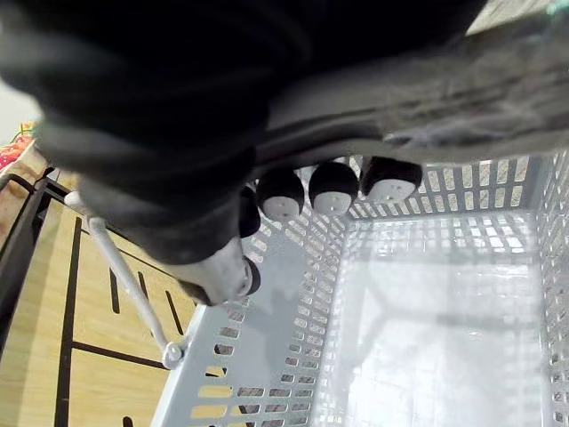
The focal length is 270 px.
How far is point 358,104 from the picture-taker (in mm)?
61

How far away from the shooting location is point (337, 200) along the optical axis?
0.098 m

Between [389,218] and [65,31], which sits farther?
[389,218]

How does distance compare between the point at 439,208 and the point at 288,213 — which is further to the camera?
the point at 439,208

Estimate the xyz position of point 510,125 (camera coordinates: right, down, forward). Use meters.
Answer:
(0.053, -0.022, 0.060)

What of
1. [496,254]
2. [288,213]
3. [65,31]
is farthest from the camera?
[496,254]

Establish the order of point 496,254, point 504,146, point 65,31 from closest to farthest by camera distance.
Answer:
1. point 65,31
2. point 504,146
3. point 496,254

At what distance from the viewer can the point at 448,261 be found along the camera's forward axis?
0.299m

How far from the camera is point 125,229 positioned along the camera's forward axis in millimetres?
64

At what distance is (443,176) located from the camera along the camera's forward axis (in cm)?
27.5

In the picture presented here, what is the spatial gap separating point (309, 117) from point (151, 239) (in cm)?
4.8

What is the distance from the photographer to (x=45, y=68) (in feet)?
0.130

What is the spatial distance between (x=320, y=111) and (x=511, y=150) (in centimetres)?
5.1

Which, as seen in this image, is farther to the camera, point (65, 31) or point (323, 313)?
point (323, 313)

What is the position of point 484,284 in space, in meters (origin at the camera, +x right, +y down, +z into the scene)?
(0.214, 0.062, 0.274)

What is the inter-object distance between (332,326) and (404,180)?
279 mm

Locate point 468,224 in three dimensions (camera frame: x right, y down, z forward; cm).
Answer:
(21.8, 0.1, 30.4)

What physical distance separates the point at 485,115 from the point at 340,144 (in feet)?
0.106

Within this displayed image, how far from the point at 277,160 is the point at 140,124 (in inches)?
1.64

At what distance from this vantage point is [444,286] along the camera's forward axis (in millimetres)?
291

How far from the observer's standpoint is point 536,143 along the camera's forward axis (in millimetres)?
65

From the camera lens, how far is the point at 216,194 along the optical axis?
0.062m

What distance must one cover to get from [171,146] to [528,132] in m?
0.078
